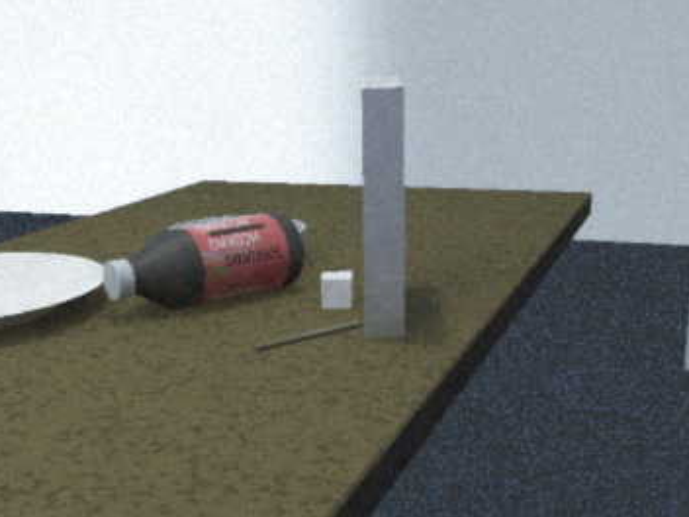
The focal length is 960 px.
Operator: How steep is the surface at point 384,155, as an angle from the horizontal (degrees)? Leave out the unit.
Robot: 90
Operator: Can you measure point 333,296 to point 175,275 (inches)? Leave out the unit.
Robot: 5.0
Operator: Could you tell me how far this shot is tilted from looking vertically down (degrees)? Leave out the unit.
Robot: 77
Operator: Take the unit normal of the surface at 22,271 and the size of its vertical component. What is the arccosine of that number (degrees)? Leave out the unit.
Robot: 23
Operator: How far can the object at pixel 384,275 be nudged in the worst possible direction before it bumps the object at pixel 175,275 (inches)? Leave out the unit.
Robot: 2.0
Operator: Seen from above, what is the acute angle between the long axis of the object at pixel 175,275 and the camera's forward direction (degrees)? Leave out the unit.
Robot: 51
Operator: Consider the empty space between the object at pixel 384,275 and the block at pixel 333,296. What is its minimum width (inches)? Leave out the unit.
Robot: 0.4
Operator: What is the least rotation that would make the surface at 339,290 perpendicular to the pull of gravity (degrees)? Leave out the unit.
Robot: 90
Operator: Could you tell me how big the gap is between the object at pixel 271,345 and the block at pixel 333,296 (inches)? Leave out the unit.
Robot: 1.8
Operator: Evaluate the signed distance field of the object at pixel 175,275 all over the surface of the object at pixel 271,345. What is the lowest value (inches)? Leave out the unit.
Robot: 4.0
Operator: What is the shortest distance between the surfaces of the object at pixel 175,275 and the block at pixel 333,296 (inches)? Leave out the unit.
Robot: 1.3
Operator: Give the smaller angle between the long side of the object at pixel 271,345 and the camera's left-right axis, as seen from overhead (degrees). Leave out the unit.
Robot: 36
